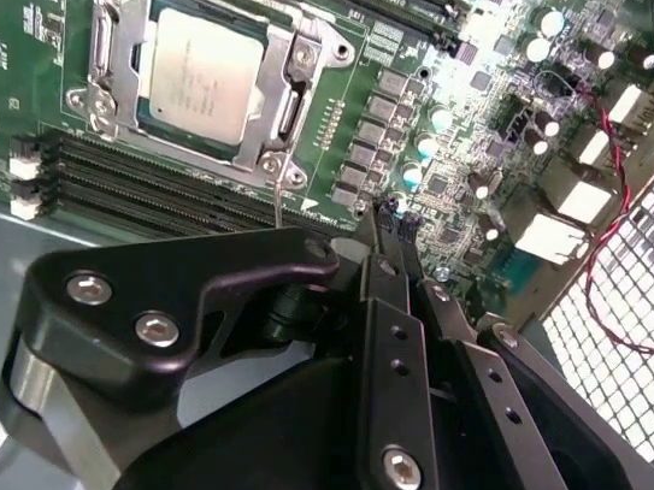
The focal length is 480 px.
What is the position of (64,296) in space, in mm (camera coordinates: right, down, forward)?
(-38, 8, 71)

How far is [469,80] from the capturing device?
183 mm

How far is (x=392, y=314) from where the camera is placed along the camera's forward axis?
0.098 metres

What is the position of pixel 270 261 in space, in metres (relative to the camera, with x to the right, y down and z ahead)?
(-0.012, 0.004, 0.102)

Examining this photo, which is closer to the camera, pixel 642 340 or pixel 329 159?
pixel 642 340

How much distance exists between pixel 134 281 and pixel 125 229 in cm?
16.0

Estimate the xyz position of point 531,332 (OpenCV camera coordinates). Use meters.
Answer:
(0.088, 0.038, 0.201)

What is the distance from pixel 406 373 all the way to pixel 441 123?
5.00 inches

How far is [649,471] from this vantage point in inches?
3.42

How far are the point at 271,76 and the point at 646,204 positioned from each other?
0.143 meters

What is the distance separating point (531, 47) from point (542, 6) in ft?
0.050

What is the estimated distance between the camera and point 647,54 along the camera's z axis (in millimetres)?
164

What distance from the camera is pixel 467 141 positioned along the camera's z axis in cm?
19.6

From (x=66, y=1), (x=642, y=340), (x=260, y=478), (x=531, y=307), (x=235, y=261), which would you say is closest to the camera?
(x=260, y=478)

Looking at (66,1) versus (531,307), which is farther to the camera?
(531,307)

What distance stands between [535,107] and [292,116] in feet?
0.313

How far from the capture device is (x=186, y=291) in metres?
0.083

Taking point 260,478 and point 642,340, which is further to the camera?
point 642,340

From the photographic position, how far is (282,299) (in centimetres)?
10.8

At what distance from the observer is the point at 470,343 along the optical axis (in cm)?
10.9

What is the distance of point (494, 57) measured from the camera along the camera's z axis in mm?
178

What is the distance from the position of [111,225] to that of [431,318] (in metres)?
0.170

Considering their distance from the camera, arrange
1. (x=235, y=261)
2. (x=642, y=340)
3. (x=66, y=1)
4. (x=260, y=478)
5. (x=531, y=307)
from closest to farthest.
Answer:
1. (x=260, y=478)
2. (x=235, y=261)
3. (x=642, y=340)
4. (x=66, y=1)
5. (x=531, y=307)
